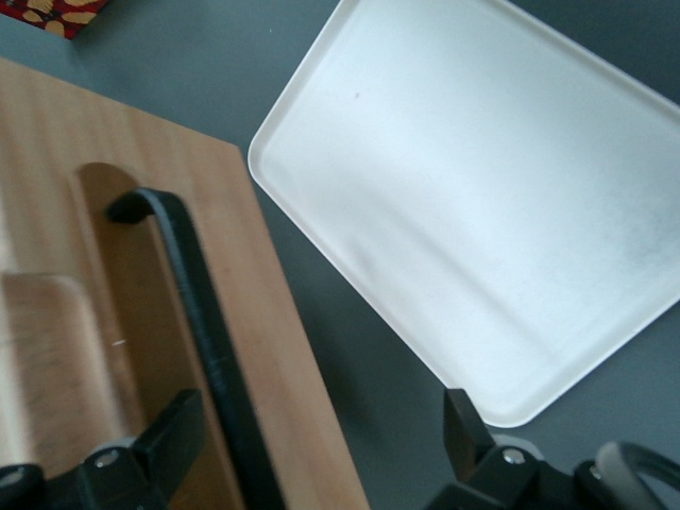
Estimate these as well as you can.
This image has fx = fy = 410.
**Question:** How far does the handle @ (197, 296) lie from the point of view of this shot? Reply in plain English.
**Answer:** Measured from the camera, the handle @ (197, 296) is 0.145 m away.

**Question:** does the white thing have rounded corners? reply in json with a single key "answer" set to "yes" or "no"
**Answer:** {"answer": "yes"}

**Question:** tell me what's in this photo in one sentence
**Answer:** a white rectangular tray lies on a dark grey surface next to a light wooden piece with a black handle, with black gripper parts along the bottom edge and a bit of something red and patterned in the top left corner.

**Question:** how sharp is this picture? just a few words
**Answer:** a bit soft and grainy

